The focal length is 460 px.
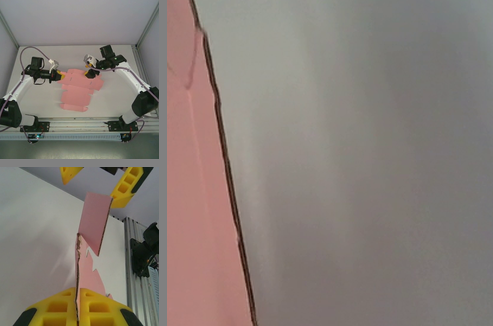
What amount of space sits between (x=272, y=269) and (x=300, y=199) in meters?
0.058

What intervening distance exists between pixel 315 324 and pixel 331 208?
8.6cm

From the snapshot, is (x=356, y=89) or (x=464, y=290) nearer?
(x=464, y=290)

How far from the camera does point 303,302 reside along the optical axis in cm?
31.7

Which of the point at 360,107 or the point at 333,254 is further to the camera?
the point at 360,107

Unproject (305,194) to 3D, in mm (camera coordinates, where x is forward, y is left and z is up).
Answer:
(356, 19, -25)

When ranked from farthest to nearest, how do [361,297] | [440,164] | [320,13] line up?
1. [320,13]
2. [440,164]
3. [361,297]

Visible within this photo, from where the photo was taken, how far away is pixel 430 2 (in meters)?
0.450

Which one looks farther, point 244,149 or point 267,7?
point 267,7

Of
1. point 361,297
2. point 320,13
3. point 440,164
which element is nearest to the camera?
point 361,297

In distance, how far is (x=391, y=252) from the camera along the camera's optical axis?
33.4 cm

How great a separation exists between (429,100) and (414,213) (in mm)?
105

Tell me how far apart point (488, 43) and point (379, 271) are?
0.764 feet

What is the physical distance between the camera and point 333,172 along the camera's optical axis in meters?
0.365

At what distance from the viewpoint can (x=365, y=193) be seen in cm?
35.7

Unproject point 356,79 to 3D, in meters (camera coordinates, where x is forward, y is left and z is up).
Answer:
(0.407, -0.022, 0.072)

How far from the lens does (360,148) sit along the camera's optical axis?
14.76 inches

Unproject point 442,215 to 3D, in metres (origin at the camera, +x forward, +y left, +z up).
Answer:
(0.348, -0.083, -0.039)

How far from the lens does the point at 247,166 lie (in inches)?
14.44

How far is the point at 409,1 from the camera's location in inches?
17.76

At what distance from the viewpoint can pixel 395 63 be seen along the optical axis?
16.36 inches

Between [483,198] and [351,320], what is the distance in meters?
0.135

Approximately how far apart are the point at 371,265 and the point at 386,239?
0.075 feet
